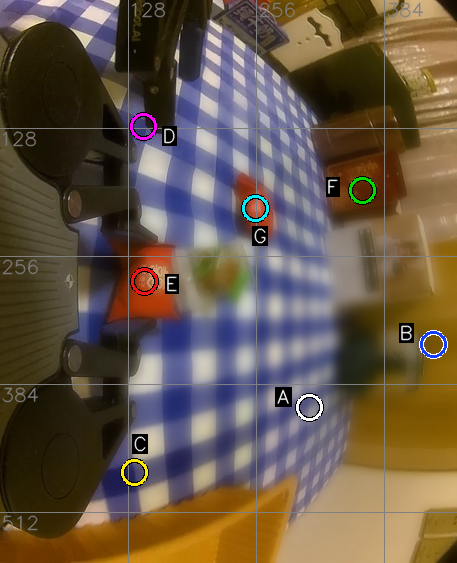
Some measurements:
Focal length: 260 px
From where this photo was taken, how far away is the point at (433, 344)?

~37.9 centimetres

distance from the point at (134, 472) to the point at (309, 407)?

~28.5 centimetres

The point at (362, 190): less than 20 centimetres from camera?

no

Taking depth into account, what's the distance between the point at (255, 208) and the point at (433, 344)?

~46.3 centimetres

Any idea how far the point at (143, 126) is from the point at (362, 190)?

~41.3 centimetres

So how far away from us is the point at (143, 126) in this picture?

~19.1 centimetres

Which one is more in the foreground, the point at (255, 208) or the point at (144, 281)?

the point at (144, 281)

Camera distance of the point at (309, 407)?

~34.3 centimetres

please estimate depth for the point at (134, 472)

~14.8 centimetres

